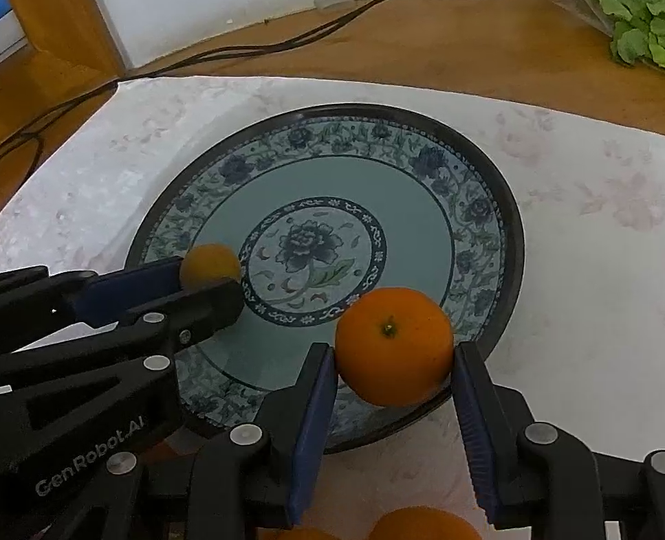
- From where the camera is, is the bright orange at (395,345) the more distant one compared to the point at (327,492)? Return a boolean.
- false
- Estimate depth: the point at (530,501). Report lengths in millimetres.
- About 61 millimetres.
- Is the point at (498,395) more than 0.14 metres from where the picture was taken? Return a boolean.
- false
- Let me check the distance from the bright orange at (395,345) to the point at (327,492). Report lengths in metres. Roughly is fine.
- Estimated: 0.07 metres.
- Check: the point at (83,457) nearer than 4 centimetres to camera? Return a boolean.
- false
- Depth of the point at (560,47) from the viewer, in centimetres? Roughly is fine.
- Close to 26 centimetres.
